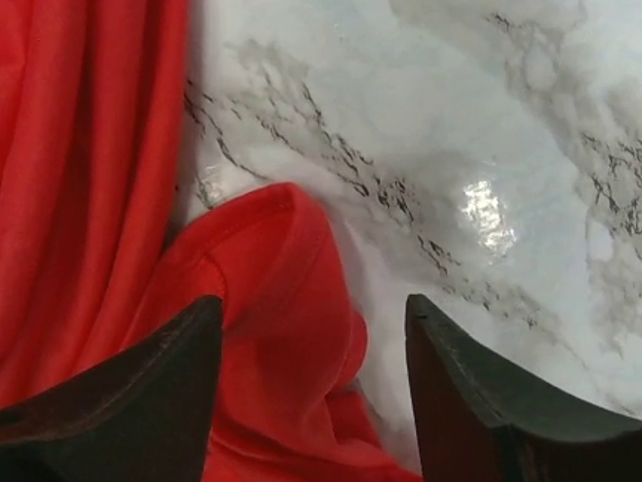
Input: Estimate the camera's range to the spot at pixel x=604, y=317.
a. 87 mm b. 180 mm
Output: b
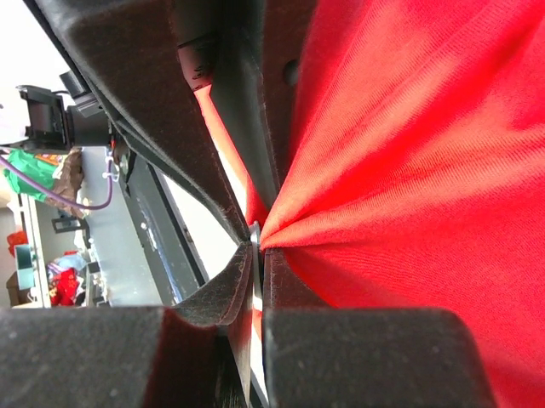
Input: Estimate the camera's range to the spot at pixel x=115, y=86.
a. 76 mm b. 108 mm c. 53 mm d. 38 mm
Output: a
